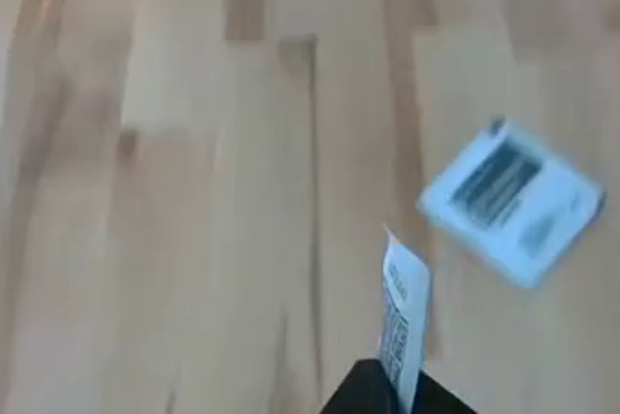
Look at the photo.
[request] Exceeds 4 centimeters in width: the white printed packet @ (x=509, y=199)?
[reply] yep
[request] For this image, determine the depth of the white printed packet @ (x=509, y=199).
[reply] 23.5 centimeters
